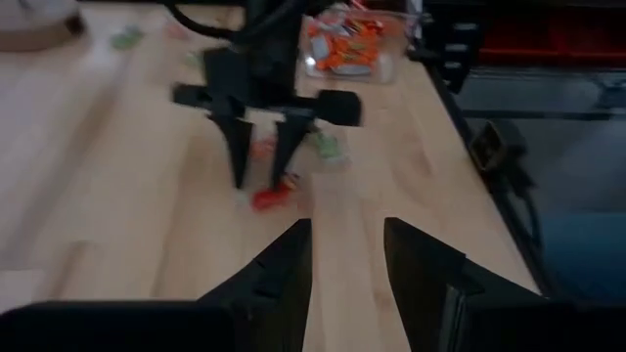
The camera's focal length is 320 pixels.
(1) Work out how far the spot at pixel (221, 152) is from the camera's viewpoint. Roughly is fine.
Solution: ~36 centimetres
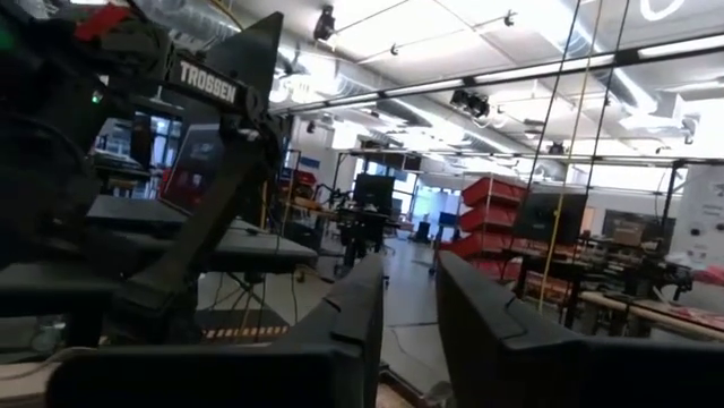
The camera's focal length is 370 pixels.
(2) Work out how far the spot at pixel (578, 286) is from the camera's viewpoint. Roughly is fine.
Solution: ~272 centimetres
